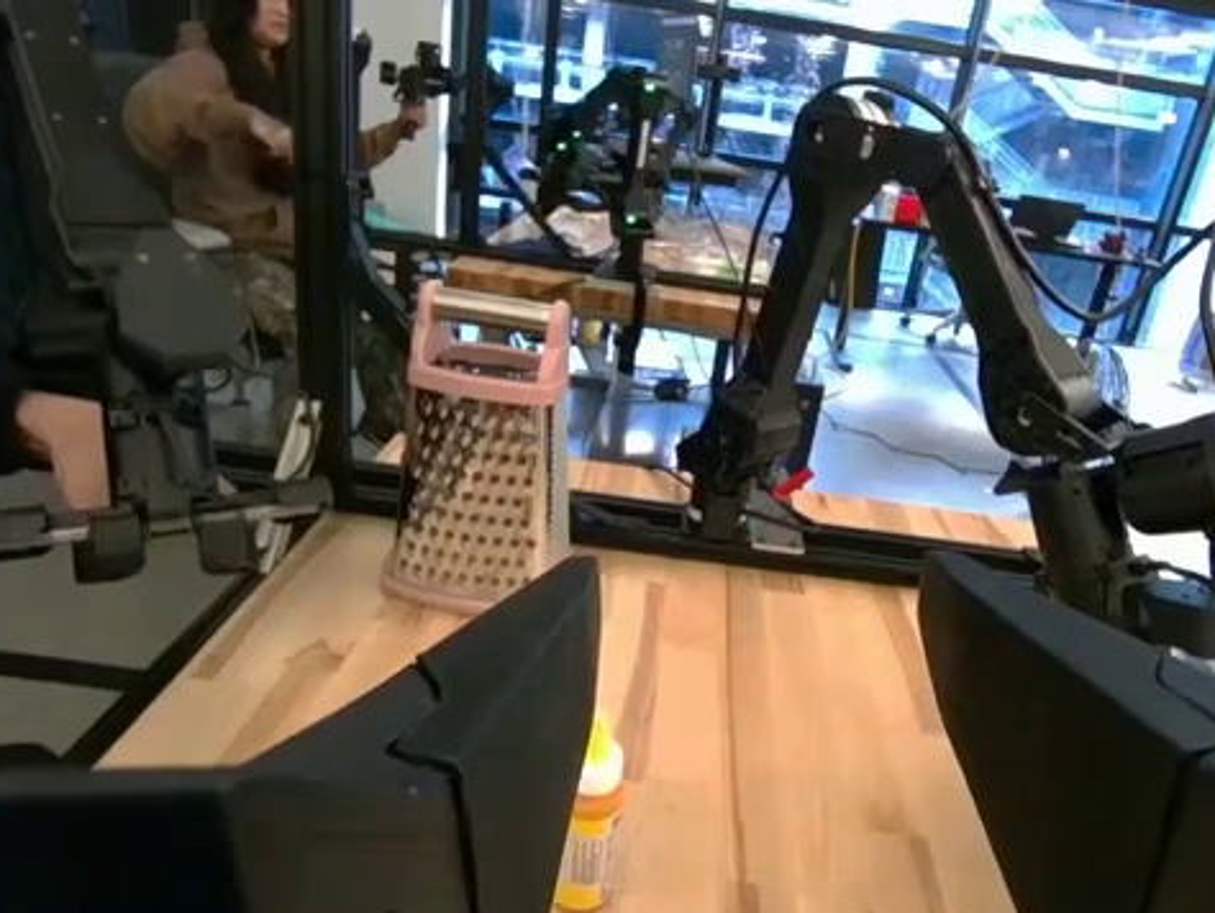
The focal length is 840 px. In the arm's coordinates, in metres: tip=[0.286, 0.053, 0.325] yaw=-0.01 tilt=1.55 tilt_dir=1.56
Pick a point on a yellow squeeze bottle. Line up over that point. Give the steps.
Yellow squeeze bottle: at (598, 804)
Where the gripper would land: below the picture
Offset right in the picture ≈ -0.034 m
Offset up in the picture ≈ 0.222 m
Picture right, in the arm's axes = (cos(yaw), sin(yaw)) = (cos(-0.01), sin(-0.01)) = (1.000, -0.010)
Picture up, in the arm's axes = (-sin(yaw), cos(yaw)) = (0.010, 1.000)
Move = offset right · picture right + offset up · picture up = -0.034 · (1.000, -0.010) + 0.222 · (0.010, 1.000) = (-0.032, 0.222) m
Target = tip + move = (0.286, 0.053) + (-0.032, 0.222) = (0.254, 0.275) m
Length of the move = √((-0.032)² + 0.222²) = 0.224 m
Lined up before the move (within 0.02 m)? 0.224 ≥ 0.02, so no
